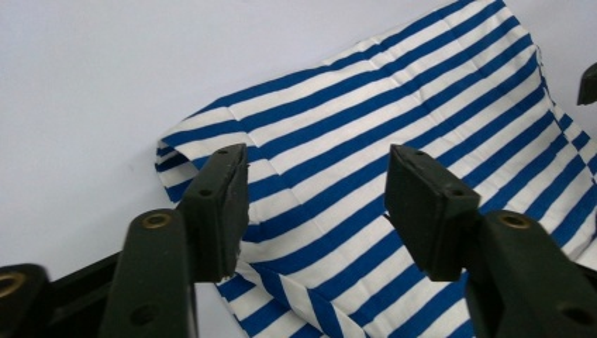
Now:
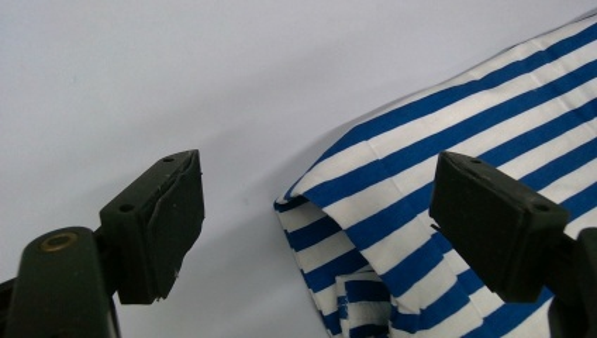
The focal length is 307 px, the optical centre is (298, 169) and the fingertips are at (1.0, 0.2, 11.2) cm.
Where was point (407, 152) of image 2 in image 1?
[262, 115]
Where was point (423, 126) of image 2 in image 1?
[277, 97]
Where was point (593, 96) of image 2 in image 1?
[415, 74]
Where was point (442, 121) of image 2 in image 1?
[294, 94]
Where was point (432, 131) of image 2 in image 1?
[285, 101]
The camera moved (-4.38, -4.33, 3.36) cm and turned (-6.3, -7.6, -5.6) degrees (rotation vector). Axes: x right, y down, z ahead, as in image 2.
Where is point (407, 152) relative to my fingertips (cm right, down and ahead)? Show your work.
In image 1: (262, 115)
Lens distortion: small
Without the rotation = (262, 115) rotated by (6.3, 7.6, 5.6) degrees = (310, 78)
Disparity in x = 310 - 407 = -97 px
Pixels from centre = 310 - 298 = 12 px
Depth = (focal length * move right - pixels from centre * move ahead) / disparity = (307 * (-4.38) - 12 * 3.36) / (-97) = (-1344.66 - 40.32) / (-97) = -1384.98 / (-97) = 14.3 cm
Right of the camera = (x - centre x) * depth / focal length = (407 - 298) * 14.3 / 307 = 5.1 cm
Down from the camera = (y - centre y) * depth / focal length = (152 - 169) * 14.3 / 307 = -0.8 cm
Offset = (right, down, depth) - fingertips = (5.1, -0.8, 14.3) - (1.0, 0.2, 11.2) = (4.1, -1.0, 3.1) cm
Between the fingers? no
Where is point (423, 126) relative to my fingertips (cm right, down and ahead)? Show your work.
In image 1: (277, 97)
Lens distortion: small
Without the rotation = (277, 97) rotated by (6.3, 7.6, 5.6) degrees = (327, 60)
Disparity in x = 327 - 423 = -96 px
Pixels from centre = 327 - 298 = 29 px
Depth = (focal length * move right - pixels from centre * move ahead) / disparity = (307 * (-4.38) - 29 * 3.36) / (-96) = (-1344.66 - 97.44) / (-96) = -1442.1 / (-96) = 15.0 cm
Right of the camera = (x - centre x) * depth / focal length = (423 - 298) * 15.0 / 307 = 6.1 cm
Down from the camera = (y - centre y) * depth / focal length = (126 - 169) * 15.0 / 307 = -2.1 cm
Offset = (right, down, depth) - fingertips = (6.1, -2.1, 15.0) - (1.0, 0.2, 11.2) = (5.1, -2.3, 3.8) cm
Between the fingers? no
